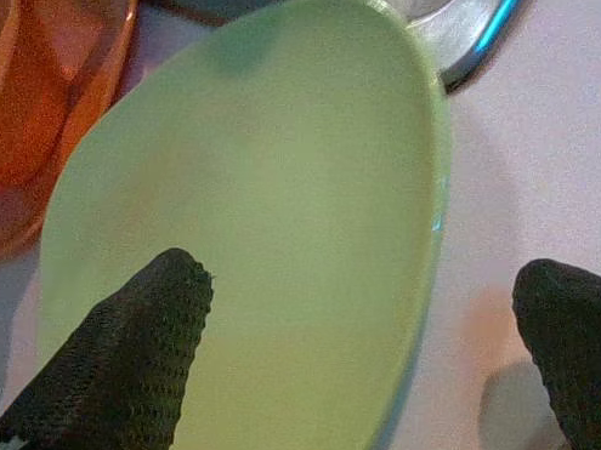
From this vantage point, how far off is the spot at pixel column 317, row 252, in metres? 0.154 metres.
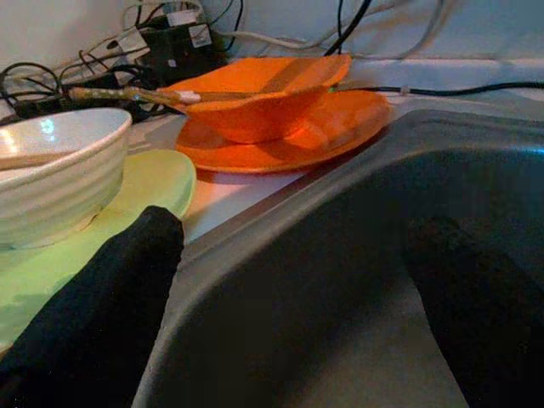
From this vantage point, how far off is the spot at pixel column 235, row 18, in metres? 0.598 metres.
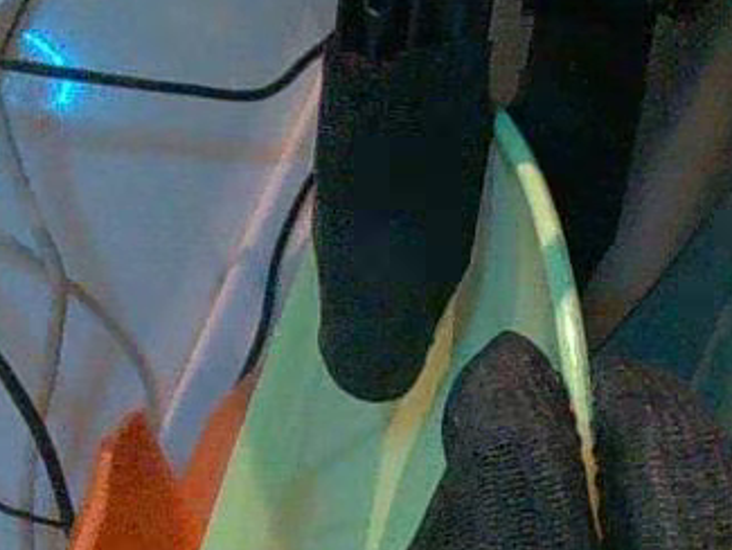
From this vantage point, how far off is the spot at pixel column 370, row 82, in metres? 0.145 metres.
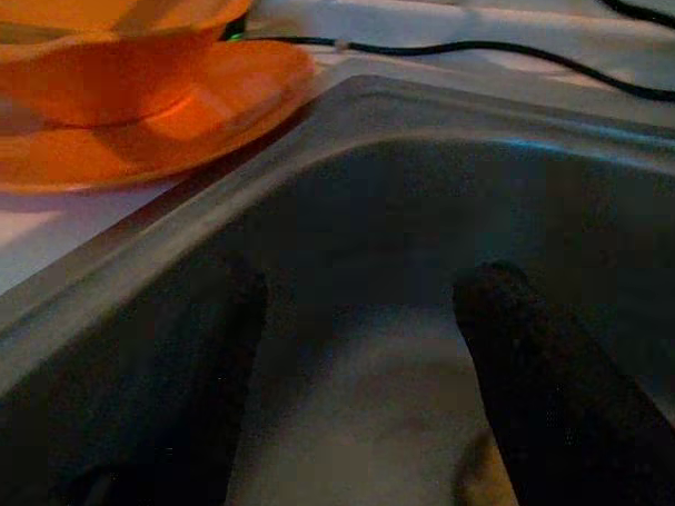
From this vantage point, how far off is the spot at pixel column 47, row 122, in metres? 0.261 metres.
